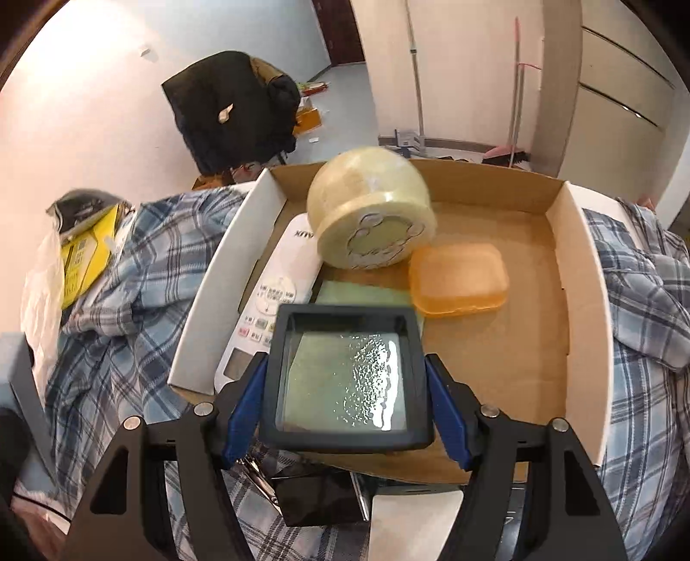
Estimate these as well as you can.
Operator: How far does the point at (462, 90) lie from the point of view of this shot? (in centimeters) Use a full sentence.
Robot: The camera is separated from the point at (462, 90) by 99 cm.
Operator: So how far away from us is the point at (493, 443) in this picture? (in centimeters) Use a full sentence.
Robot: Relative to the camera, the point at (493, 443) sits at a depth of 6 cm.
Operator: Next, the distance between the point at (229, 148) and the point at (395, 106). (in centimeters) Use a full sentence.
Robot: A straight line from the point at (229, 148) to the point at (395, 106) would be 94 cm long.
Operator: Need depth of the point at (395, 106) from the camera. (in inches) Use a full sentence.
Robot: Relative to the camera, the point at (395, 106) sits at a depth of 48 in.
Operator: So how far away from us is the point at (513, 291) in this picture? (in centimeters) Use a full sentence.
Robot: Measured from the camera, the point at (513, 291) is 15 cm away.
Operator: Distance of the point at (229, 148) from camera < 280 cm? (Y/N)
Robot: Y
